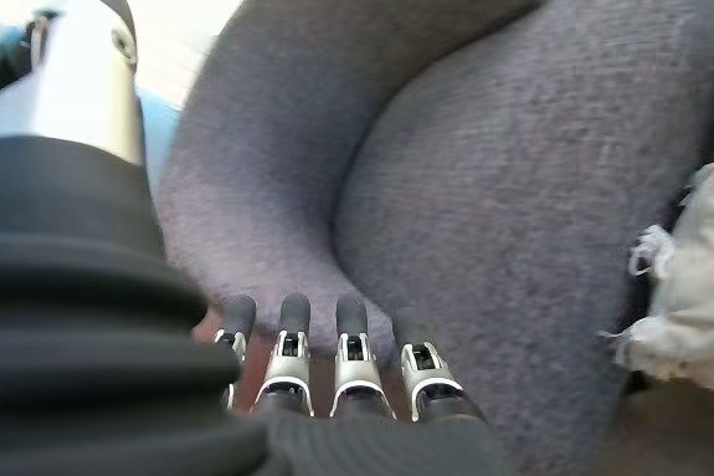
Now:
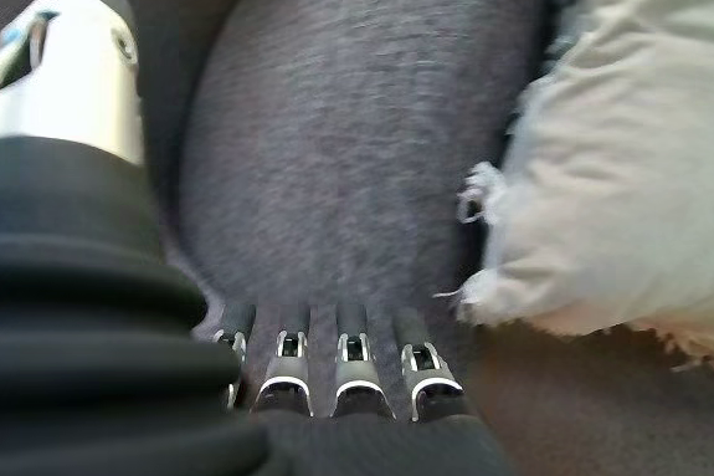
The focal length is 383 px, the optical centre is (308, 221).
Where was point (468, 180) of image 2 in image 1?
[642, 238]
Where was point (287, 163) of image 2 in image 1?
[460, 206]
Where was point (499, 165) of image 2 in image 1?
[671, 230]
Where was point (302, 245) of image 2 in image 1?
[471, 272]
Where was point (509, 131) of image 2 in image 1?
[683, 202]
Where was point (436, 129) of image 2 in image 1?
[616, 192]
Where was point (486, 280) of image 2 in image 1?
[653, 324]
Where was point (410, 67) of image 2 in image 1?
[593, 141]
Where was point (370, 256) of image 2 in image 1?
[542, 288]
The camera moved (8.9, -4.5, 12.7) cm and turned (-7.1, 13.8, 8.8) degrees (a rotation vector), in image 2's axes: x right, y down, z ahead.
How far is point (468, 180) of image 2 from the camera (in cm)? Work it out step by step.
Match in image 1: (642, 238)
Lens distortion: too large to triangulate
Depth by eye ≈ 33.0 cm
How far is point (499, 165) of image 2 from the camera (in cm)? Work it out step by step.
Match in image 1: (671, 230)
Lens distortion: too large to triangulate
Depth by eye ≈ 34.6 cm
